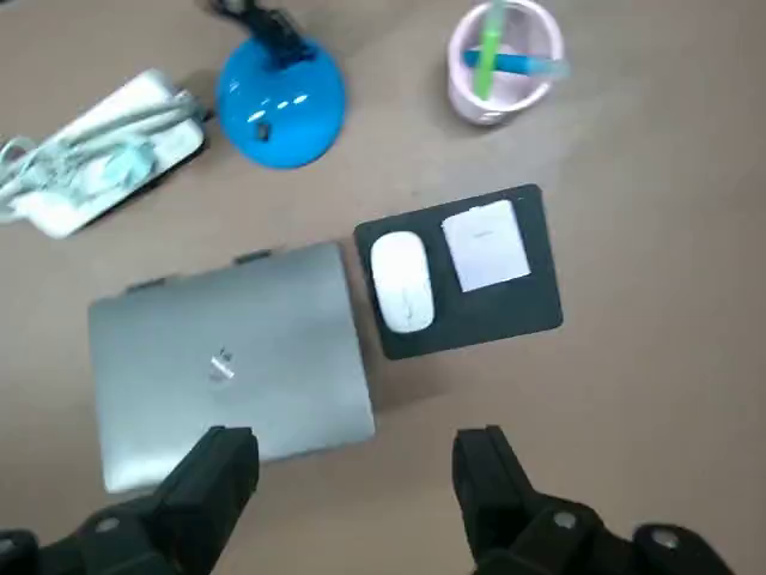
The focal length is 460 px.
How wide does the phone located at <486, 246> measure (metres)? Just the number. 0.076
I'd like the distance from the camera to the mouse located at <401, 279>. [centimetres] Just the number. 50.1
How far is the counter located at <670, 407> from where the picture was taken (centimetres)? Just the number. 53.1
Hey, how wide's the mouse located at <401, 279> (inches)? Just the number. 2.3
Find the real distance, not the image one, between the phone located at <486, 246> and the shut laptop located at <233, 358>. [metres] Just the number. 0.297
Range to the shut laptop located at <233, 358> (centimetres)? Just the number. 49.7
